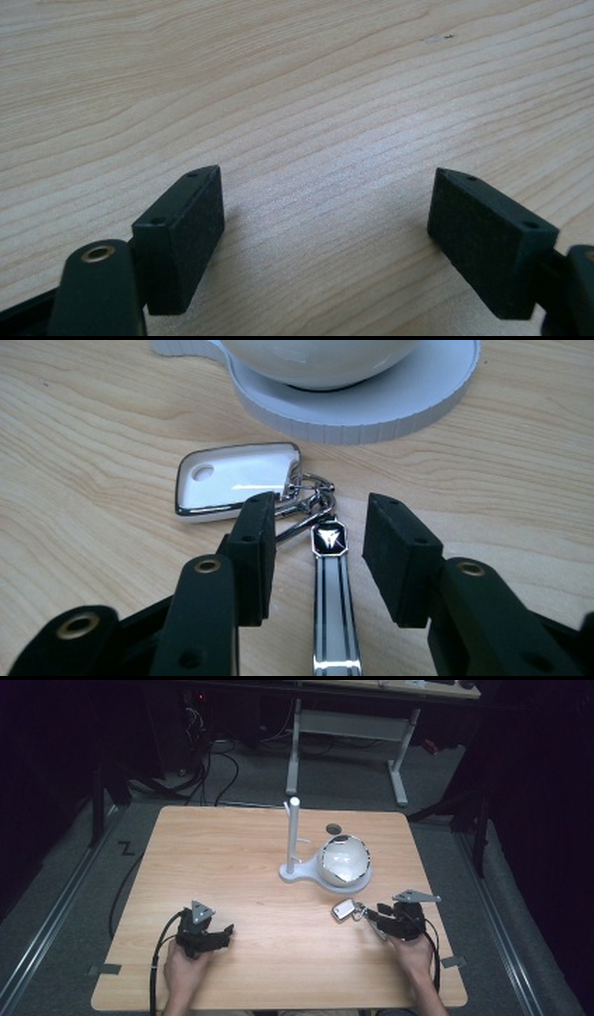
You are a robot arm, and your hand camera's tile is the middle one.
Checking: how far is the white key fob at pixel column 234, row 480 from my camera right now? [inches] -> The depth is 6.4 in.
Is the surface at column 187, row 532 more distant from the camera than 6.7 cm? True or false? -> true
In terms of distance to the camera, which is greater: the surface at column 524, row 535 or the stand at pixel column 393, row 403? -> My answer is the stand at pixel column 393, row 403.
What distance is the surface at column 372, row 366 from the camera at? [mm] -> 148 mm, roughly.
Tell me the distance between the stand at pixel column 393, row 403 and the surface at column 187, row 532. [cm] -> Straight line: 13.5 cm.
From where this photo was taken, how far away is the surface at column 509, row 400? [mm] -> 184 mm or so.
